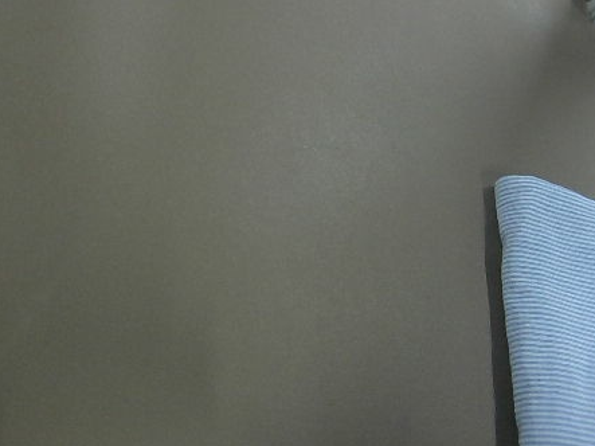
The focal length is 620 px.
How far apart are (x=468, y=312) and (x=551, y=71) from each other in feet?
0.605

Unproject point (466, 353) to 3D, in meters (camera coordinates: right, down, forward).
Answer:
(0.075, 0.058, 0.280)

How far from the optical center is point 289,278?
259mm

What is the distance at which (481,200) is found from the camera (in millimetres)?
322

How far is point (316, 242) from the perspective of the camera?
271mm

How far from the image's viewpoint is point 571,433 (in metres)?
0.281

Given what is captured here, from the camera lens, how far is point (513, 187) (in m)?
0.326

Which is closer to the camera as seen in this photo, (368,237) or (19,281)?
(19,281)

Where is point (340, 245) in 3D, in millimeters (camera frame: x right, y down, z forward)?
(19, 10, 276)

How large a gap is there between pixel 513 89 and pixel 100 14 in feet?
0.767

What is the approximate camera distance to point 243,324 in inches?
9.55

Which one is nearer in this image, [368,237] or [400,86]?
[368,237]

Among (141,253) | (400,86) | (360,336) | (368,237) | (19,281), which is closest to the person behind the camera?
(19,281)

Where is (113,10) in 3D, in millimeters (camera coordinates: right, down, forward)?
(-83, -96, 277)

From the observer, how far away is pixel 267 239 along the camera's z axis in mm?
262

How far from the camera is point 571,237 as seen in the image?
13.15 inches

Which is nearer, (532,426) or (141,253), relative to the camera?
(141,253)

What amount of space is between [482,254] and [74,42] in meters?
0.211

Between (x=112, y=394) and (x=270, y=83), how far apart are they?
0.522 feet

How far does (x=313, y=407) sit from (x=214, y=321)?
5.0cm

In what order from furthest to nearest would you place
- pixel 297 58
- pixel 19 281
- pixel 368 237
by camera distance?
pixel 297 58, pixel 368 237, pixel 19 281

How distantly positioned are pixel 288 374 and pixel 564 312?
0.151 m

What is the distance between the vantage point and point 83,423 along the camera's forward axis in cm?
20.6
